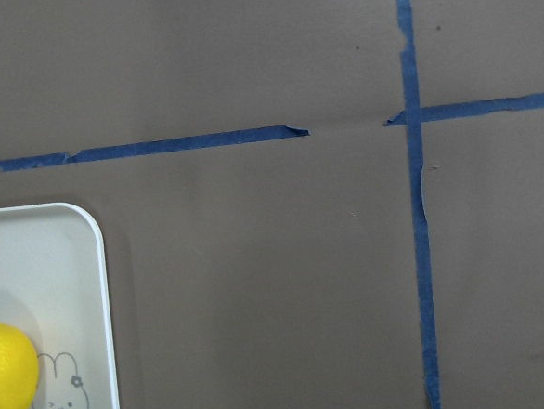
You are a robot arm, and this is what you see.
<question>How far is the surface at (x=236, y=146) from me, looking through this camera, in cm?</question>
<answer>Roughly 32.5 centimetres</answer>
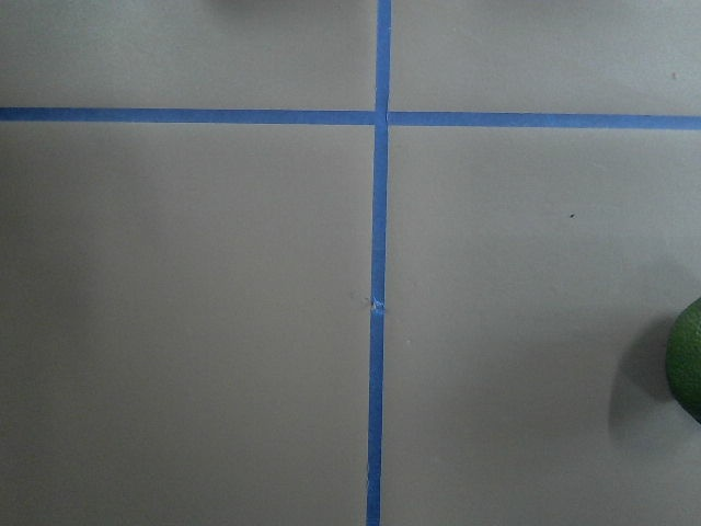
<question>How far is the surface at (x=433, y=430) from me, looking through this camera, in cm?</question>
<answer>Roughly 36.7 centimetres</answer>
